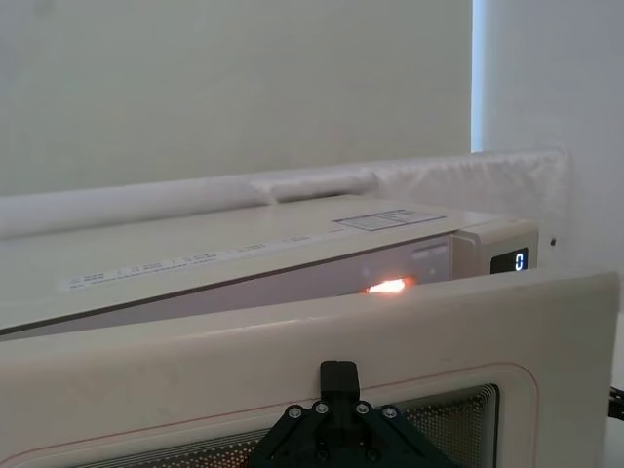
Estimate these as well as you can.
What depth would a depth sensor at the camera report for the door at [196, 362]? In m, please. Number only.
0.160

farther from camera: the surface at [389, 221] than the surface at [129, 20]? Return a boolean.
false

quick check: the surface at [164, 176] or the surface at [204, 344] closer to cam?
surface at [204, 344]

Has the surface at [116, 27] got more than 0.89m of space between it and the camera? Return a boolean.
false

